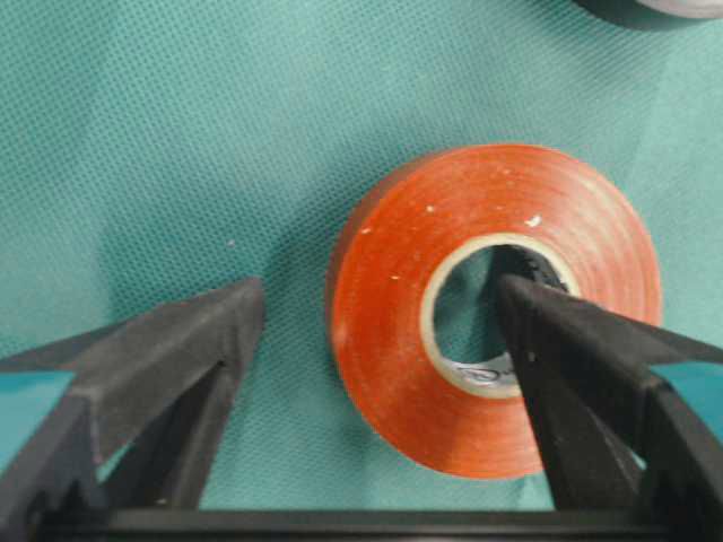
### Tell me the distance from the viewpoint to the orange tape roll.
14.9 cm

